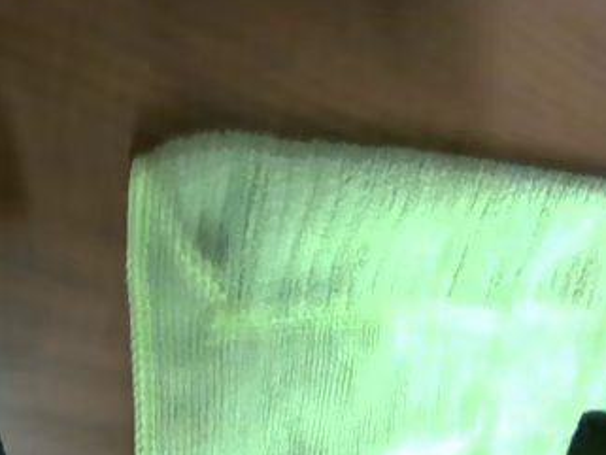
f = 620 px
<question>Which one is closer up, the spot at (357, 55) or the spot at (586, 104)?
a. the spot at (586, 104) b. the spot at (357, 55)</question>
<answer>b. the spot at (357, 55)</answer>
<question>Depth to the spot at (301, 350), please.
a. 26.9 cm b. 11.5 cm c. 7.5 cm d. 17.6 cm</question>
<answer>d. 17.6 cm</answer>
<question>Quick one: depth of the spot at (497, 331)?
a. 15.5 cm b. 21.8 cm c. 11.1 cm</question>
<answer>b. 21.8 cm</answer>
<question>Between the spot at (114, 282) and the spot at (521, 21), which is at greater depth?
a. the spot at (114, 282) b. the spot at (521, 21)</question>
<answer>b. the spot at (521, 21)</answer>
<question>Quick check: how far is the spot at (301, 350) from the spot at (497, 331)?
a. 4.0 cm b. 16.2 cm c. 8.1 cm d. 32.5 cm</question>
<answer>c. 8.1 cm</answer>
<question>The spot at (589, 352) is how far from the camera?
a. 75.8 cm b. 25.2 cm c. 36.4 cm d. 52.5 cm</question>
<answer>b. 25.2 cm</answer>
